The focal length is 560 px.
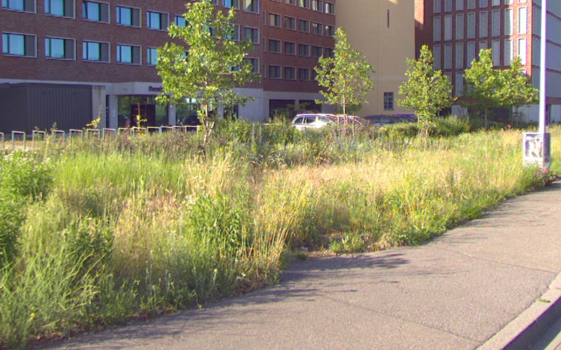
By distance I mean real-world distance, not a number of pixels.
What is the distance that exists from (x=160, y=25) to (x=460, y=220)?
1659 inches

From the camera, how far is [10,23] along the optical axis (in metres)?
35.5

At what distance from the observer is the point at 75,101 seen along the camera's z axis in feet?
105

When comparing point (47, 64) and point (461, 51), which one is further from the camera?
point (461, 51)

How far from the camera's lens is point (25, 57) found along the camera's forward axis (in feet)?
120

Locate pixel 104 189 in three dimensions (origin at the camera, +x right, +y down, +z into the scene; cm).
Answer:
(-242, 20, 757)

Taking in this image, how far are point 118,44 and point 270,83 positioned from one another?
2626cm

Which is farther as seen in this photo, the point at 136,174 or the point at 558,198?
the point at 558,198

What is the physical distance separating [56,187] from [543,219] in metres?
7.27

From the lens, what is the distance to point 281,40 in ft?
224

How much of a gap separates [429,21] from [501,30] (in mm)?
8445

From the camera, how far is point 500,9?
67581 millimetres

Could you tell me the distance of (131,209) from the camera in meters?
6.50

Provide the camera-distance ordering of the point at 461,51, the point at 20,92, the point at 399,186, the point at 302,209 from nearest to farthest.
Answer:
the point at 302,209 → the point at 399,186 → the point at 20,92 → the point at 461,51

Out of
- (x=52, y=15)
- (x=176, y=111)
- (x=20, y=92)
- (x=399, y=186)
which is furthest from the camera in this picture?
(x=176, y=111)

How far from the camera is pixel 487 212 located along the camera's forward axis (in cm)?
994

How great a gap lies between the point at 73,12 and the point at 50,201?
3657 cm

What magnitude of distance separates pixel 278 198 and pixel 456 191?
4897 millimetres

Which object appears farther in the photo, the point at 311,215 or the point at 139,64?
the point at 139,64

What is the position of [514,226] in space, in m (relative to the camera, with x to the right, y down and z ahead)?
(3.21, 0.68, 8.51)

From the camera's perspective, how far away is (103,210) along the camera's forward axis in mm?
6747

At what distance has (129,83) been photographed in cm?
4190

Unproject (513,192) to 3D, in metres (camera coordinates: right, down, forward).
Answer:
(4.68, 0.32, 12.36)
